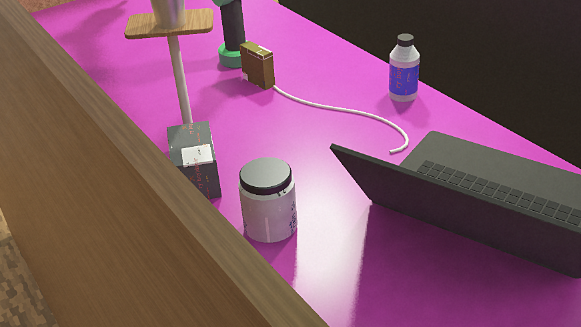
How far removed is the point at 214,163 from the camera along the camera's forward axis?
107.9cm

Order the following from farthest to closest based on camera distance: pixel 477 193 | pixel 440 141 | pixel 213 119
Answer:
1. pixel 213 119
2. pixel 440 141
3. pixel 477 193

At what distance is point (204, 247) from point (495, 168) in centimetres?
87.2

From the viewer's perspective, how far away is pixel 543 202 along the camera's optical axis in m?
1.042

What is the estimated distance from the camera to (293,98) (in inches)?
53.35

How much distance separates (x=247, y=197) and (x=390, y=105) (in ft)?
1.509

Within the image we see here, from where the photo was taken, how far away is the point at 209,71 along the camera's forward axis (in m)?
1.476

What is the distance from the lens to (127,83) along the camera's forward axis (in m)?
1.457

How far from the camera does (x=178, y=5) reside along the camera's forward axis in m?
1.062

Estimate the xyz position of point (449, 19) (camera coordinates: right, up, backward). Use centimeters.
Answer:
(38.2, 34.8, -161.9)

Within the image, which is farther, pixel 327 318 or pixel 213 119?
pixel 213 119

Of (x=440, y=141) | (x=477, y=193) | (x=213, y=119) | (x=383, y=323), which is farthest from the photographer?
(x=213, y=119)

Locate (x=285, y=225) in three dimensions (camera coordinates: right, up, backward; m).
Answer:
(-0.008, -0.093, -1.008)

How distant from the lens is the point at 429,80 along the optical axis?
1766mm

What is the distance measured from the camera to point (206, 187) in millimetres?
1104

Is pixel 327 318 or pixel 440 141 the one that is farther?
pixel 440 141

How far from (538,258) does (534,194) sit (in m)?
0.160

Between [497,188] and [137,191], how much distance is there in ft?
2.588

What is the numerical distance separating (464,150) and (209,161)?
17.36 inches

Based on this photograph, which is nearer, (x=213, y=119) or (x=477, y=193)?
(x=477, y=193)

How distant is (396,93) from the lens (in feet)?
4.335

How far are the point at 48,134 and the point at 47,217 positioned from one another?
0.340 m

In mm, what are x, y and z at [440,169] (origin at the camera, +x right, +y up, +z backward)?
(251, -11, -1124)
